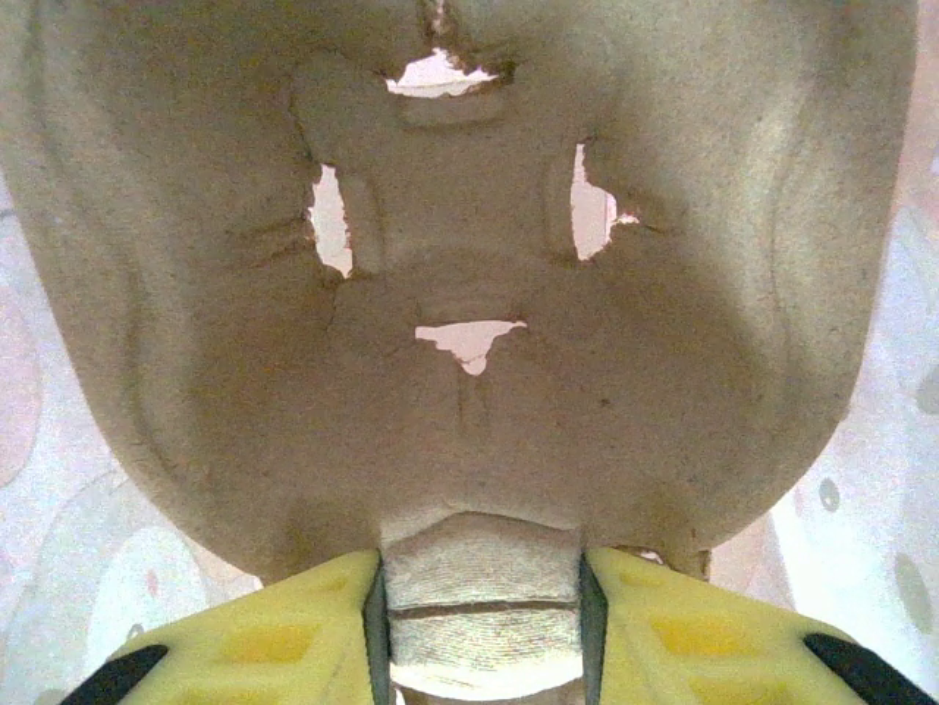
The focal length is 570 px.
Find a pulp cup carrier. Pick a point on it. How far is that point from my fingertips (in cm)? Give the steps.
Where the fingertips would meet: at (484, 577), depth ≈ 9.3 cm
Pulp cup carrier: at (470, 251), depth ≈ 10.5 cm
Ahead = object depth - fingertip depth = 10.5 - 9.3 = 1.2 cm
Right of the fingertips ≈ -0.2 cm
Down from the fingertips ≈ -5.5 cm
Distance = √(ahead² + right² + down²) = √(1.2² + (-0.2)² + (-5.5)²) = 5.6 cm
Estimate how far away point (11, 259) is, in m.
0.221
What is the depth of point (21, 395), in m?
0.235
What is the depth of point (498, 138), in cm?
9.6
